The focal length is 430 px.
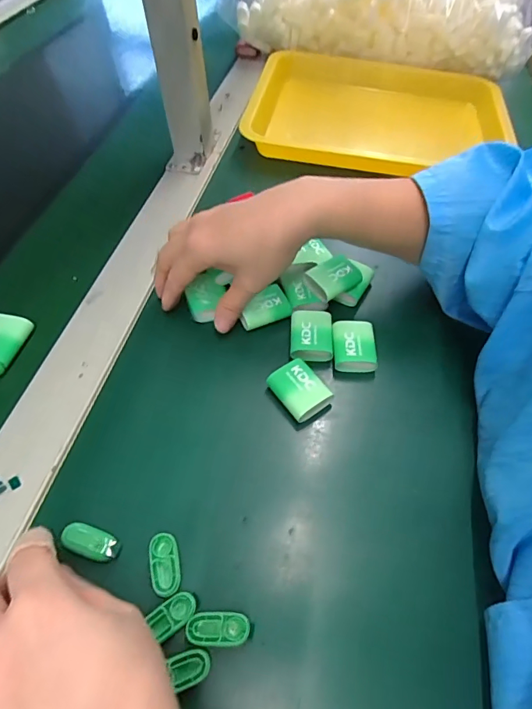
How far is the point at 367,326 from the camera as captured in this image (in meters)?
0.355

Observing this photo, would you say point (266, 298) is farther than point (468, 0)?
No

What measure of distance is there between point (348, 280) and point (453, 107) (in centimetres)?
45.3

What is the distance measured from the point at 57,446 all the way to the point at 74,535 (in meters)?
0.070

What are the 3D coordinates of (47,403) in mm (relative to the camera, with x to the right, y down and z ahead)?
(-156, 36, 330)

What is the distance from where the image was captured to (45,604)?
18.1cm

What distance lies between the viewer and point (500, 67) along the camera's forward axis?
1.961 ft

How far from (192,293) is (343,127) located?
0.495 metres

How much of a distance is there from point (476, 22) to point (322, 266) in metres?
0.489

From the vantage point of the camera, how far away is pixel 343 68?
2.035ft

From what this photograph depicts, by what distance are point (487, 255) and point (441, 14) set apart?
1.623 feet

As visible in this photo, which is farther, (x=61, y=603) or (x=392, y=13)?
(x=392, y=13)

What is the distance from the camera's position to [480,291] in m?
0.293

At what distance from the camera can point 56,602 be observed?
18.4 cm

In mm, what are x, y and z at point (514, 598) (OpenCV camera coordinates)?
(138, 134, 222)

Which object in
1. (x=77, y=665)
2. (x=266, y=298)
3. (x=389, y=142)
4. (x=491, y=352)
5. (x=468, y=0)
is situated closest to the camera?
(x=77, y=665)

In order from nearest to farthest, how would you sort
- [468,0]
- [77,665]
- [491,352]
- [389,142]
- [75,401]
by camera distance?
[77,665], [491,352], [75,401], [468,0], [389,142]

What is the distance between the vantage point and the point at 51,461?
0.308 m

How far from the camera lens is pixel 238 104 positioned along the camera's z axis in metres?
0.619

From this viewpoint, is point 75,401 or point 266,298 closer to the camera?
point 75,401

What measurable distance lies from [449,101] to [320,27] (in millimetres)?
216

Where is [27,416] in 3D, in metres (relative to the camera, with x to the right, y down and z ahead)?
(-0.167, 0.044, 0.324)

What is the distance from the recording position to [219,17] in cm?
61.8
